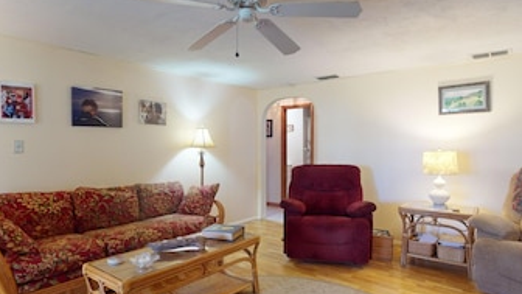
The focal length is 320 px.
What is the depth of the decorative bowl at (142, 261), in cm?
201.1
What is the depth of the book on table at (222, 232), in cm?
260.0
